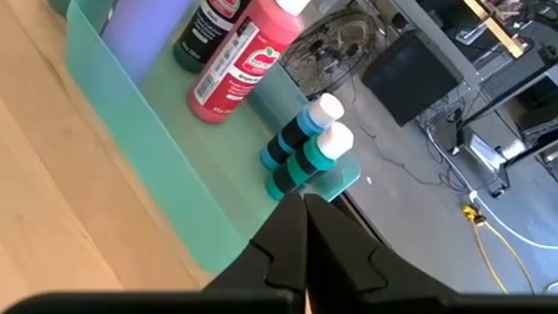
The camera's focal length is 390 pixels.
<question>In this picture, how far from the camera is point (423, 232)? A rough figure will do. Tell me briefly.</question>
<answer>Looking through the camera, point (423, 232) is about 219 centimeters away.</answer>
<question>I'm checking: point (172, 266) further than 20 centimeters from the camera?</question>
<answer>Yes</answer>
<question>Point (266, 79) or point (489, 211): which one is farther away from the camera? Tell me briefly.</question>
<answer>Checking point (266, 79) against point (489, 211), the farther from the camera turns out to be point (489, 211).</answer>
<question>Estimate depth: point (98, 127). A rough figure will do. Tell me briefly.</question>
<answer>The estimated depth of point (98, 127) from the camera is 32 centimeters.</answer>
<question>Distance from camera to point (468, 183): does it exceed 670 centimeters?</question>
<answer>No</answer>
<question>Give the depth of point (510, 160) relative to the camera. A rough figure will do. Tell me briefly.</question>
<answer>Point (510, 160) appears at a camera distance of 321 centimeters.</answer>
